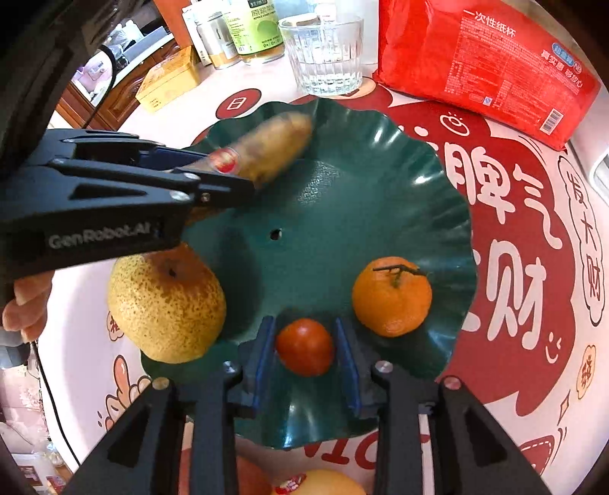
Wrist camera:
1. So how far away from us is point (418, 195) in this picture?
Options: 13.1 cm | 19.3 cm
13.1 cm
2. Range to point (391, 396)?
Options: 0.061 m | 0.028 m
0.061 m
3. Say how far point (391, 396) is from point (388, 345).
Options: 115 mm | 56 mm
56 mm
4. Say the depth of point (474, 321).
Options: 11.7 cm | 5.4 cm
11.7 cm
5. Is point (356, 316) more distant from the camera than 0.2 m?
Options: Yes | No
No
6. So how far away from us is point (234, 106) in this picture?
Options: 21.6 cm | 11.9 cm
21.6 cm
